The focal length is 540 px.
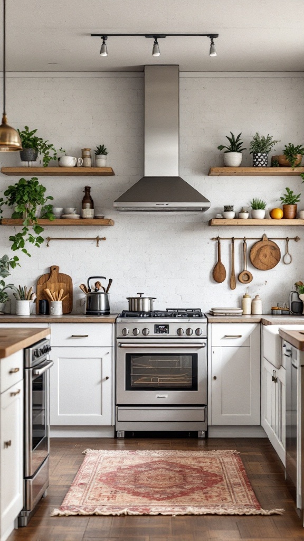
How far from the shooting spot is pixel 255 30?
13.5 ft

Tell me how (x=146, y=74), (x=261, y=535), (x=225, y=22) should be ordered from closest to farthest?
(x=261, y=535), (x=225, y=22), (x=146, y=74)

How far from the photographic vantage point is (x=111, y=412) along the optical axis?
4516 millimetres

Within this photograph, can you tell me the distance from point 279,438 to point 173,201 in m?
2.10

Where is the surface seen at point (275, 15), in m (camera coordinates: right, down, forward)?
(0.89, -1.84, 3.88)

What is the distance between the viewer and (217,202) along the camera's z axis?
5.14m

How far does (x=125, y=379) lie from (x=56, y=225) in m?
1.60

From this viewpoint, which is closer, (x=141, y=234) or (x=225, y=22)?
(x=225, y=22)

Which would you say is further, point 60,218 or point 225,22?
point 60,218

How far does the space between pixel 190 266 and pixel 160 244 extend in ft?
1.16

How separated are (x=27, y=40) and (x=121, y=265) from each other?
210 centimetres

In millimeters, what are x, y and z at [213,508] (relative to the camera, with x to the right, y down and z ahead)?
(356, 1376, 3111)

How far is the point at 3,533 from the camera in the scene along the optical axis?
8.35 ft

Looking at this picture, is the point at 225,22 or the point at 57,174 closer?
the point at 225,22

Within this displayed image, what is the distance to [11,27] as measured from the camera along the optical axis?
4098 mm

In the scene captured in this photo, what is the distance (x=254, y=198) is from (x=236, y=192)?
186 mm

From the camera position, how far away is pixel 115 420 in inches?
178

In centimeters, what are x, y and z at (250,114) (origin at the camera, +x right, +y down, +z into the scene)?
(94, -148, 513)

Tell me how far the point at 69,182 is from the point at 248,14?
7.23 ft

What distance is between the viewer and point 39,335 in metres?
3.14

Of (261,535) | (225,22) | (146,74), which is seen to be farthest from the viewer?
(146,74)

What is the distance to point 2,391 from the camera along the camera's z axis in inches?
99.6

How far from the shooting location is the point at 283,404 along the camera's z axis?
3502 mm
